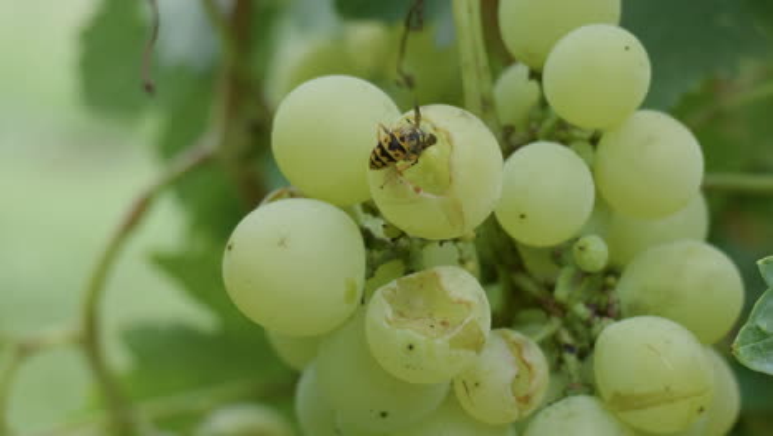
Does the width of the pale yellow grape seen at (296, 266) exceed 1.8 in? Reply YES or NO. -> NO
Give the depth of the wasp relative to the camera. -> Roughly 9 in from the viewpoint.
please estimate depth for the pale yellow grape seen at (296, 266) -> Roughly 9 in.
